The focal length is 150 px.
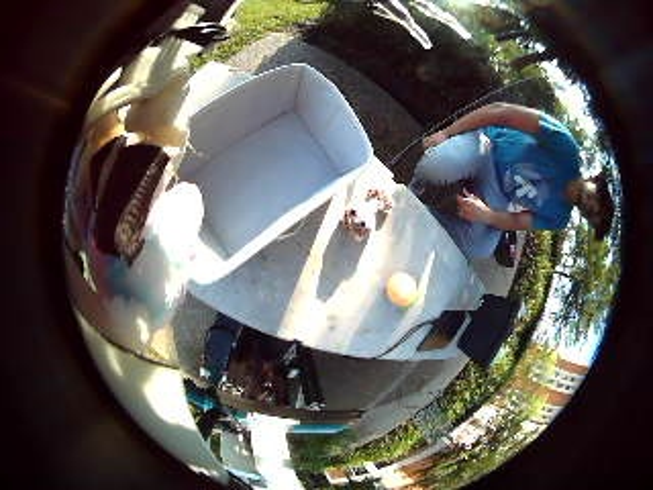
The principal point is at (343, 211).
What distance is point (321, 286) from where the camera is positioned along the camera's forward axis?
0.392 metres

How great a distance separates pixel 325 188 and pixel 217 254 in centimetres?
25.8

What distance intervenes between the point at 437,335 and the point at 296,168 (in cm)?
96.2

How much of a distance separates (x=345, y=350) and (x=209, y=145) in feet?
2.287

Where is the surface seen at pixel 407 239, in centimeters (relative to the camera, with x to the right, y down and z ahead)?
(21.3, 4.8, 47.2)

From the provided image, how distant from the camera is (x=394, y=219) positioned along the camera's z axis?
1.481 feet

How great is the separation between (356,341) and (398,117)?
4.726 ft

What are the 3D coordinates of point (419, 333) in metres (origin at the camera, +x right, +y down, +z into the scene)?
(0.356, 0.494, 0.559)

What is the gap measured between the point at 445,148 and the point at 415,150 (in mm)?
745

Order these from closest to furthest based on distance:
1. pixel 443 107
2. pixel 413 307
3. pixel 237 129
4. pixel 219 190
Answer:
1. pixel 237 129
2. pixel 219 190
3. pixel 413 307
4. pixel 443 107

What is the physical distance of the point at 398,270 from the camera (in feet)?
1.542

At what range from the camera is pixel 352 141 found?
0.825ft

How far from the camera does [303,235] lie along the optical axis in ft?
1.199

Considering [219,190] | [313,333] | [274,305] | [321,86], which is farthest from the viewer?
[313,333]

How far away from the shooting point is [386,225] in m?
0.443

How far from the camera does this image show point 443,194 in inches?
44.27

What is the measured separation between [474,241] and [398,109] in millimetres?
1125

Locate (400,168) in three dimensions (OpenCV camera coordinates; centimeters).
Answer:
(44.5, -41.9, 105.7)

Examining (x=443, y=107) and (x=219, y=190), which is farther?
(x=443, y=107)

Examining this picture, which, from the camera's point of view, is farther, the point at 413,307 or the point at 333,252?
the point at 413,307

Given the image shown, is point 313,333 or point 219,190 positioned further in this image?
point 313,333

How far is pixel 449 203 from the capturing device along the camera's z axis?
109.8 centimetres

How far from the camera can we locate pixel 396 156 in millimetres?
1000
